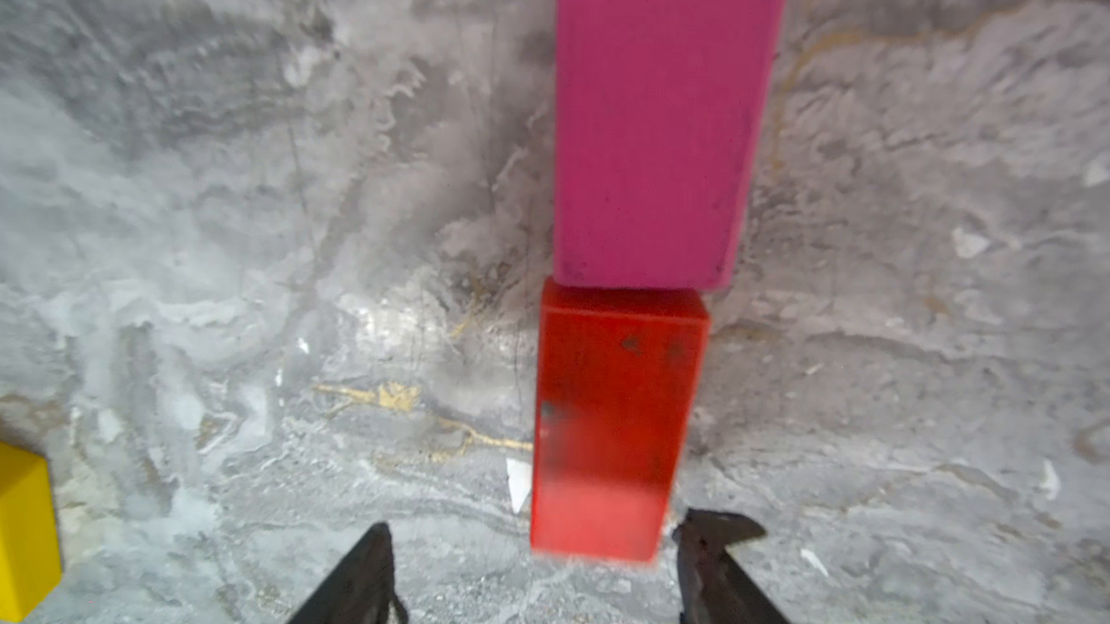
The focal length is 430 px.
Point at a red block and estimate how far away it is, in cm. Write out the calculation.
Position in the image: (616, 415)
Opposite edges: (535, 416), (685, 429)
Size in the image = sqrt((685 - 535)^2 + (429 - 416)^2) = 151 px
Real size ≈ 2.8 cm
Depth = focal length * real size / size in the image = 430 * 2.8 / 151 = 8.0 cm
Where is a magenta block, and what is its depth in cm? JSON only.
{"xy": [660, 101], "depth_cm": 5.8}
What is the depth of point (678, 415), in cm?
8.0
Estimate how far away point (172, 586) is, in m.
0.142
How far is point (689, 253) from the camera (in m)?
0.066
